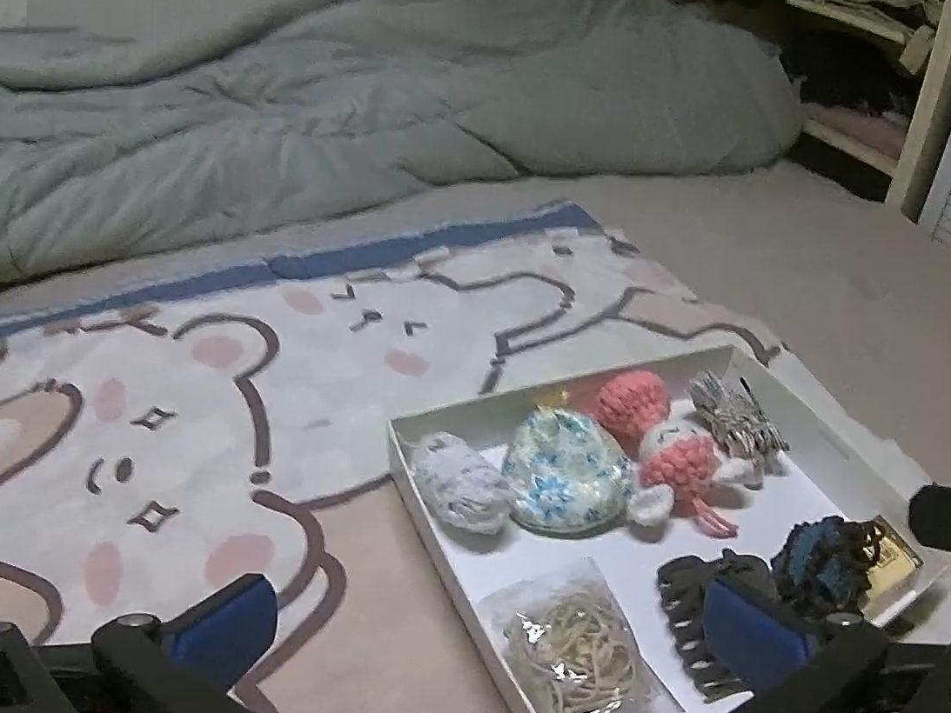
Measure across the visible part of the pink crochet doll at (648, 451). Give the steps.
Real span ≈ 14.1 cm
Edge pixels: (596, 401), (735, 535)
Apparent span = √((735 − 596)² + (535 − 401)²) = 193 px
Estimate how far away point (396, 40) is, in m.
0.956
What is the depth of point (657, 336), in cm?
61.4
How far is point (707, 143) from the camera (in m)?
1.030
